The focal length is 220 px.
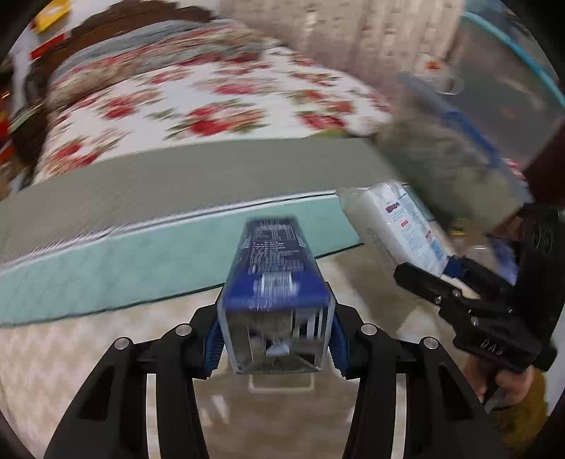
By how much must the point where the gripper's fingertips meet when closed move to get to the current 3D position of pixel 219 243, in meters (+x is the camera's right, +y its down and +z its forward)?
(-0.057, -0.029, 0.079)

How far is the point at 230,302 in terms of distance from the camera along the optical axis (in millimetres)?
67

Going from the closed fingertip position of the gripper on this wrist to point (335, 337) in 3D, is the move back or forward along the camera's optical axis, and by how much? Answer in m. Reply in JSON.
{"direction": "back", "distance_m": 0.053}

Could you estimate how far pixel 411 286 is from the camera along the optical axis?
11.4 centimetres

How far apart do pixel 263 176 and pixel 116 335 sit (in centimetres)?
25.4

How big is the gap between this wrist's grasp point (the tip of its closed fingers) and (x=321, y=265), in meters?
0.099

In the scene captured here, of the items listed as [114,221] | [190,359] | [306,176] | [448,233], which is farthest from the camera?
[448,233]

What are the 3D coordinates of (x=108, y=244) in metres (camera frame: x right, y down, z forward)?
(-0.175, 0.008, 0.177)

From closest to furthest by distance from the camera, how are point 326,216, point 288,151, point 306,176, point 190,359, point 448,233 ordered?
point 190,359, point 326,216, point 306,176, point 288,151, point 448,233

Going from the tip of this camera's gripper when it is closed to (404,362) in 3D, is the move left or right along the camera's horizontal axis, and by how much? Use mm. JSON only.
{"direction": "right", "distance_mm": 45}

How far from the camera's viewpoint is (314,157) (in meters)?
0.340

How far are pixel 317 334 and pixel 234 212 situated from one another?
0.610ft

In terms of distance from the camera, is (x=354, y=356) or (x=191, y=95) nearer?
(x=354, y=356)

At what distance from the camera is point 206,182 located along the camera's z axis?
25.8 cm

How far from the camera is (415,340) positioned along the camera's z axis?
18.5 cm

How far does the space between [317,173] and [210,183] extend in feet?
0.517

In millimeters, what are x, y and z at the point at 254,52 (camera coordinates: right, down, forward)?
(-134, -1081, 920)

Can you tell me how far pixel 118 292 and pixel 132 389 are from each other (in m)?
0.148

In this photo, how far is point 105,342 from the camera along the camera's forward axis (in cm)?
12.5

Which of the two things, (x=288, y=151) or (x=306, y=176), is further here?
(x=288, y=151)

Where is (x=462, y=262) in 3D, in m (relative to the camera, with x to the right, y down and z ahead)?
(0.167, 0.022, 0.141)

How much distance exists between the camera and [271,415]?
0.127m

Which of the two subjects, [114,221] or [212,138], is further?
[212,138]

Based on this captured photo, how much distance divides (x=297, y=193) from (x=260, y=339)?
0.751 ft

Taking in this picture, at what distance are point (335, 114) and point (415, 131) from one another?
0.298m

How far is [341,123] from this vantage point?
0.590m

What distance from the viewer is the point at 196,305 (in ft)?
0.553
